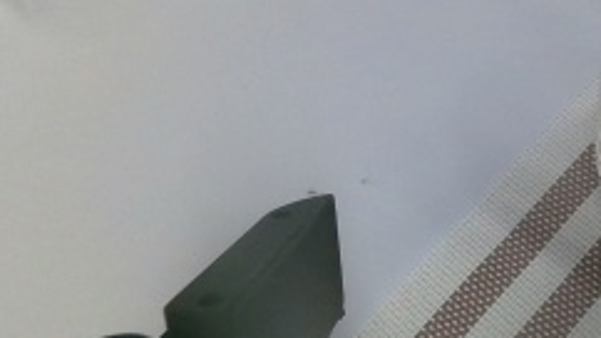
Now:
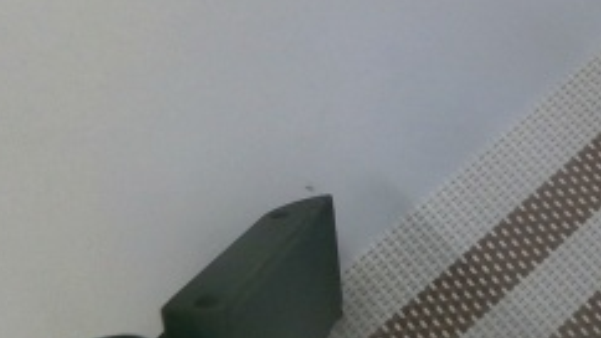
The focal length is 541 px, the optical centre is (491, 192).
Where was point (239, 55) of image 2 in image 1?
[136, 325]
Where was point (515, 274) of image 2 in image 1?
out of view
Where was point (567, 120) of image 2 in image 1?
out of view
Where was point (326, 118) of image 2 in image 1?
out of view
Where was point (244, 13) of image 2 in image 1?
[139, 289]
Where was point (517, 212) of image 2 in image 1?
out of view
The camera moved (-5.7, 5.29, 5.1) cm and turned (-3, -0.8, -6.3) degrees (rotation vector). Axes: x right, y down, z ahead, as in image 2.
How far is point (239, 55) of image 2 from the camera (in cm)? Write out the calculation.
In image 1: (136, 325)
Lens distortion: small
Corrected for the turn = (136, 325) rotated by (3, 0.8, 6.3) degrees = (139, 256)
Disparity in y = 256 - 55 = 201 px
Pixels from centre = 256 - 192 = 64 px
Depth = (focal length · move down - pixels from centre · move ahead) / disparity = (541 · 5.29 - 64 · 5.1) / 201 = (2861.89 - 326.4) / 201 = 2535.49 / 201 = 12.6 cm
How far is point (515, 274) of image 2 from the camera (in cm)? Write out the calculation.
In image 1: out of view, so can't triangulate
Depth by eye ≈ 10.6 cm
